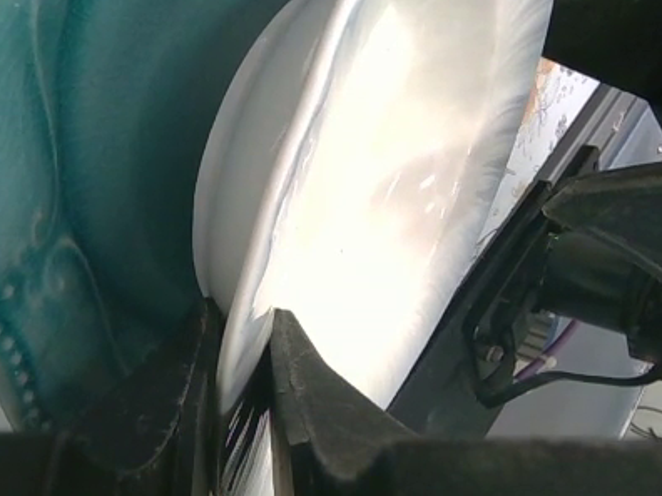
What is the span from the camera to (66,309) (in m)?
0.118

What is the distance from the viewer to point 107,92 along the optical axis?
124 millimetres

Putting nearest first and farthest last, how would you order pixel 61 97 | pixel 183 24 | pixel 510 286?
pixel 61 97
pixel 183 24
pixel 510 286

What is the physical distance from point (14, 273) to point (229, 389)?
1.64 inches

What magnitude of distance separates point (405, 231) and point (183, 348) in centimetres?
12.6

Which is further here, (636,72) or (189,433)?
(636,72)

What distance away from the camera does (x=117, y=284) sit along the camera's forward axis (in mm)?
141

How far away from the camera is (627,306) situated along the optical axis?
41.4cm

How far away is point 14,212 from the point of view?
9.9cm

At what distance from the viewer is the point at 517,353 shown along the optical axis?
1.529 feet

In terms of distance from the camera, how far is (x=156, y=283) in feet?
0.506

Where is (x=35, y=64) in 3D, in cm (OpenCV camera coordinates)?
(-4.7, -2.9, 9.9)

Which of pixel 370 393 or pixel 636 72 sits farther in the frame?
pixel 636 72

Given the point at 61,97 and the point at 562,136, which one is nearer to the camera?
the point at 61,97

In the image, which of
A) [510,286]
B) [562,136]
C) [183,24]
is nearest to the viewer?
[183,24]

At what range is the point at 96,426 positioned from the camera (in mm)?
77

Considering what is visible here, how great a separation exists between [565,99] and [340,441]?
0.416 meters

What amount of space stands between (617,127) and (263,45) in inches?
18.49

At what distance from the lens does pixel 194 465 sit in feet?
0.275

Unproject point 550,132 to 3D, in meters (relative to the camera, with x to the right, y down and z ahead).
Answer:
(0.140, -0.074, 0.439)

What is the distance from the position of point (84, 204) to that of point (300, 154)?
0.049m

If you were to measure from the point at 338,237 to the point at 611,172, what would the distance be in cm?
7.6

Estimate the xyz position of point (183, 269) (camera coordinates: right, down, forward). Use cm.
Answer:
(-3.7, 0.5, 16.2)
